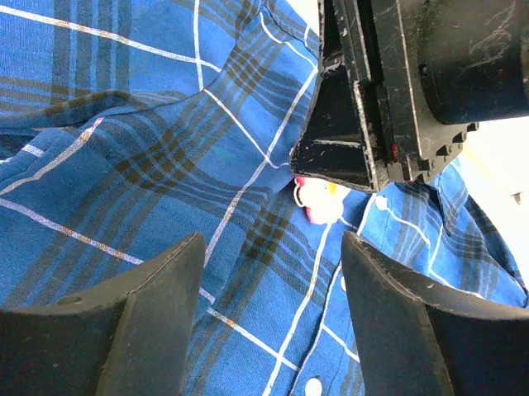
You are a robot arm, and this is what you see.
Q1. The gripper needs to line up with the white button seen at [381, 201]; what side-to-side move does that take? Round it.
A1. 10 cm to the right

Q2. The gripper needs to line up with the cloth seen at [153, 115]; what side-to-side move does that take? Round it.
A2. 6 cm to the left

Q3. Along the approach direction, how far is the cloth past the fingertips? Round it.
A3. 6 cm

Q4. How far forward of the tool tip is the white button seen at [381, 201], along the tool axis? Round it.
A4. 10 cm

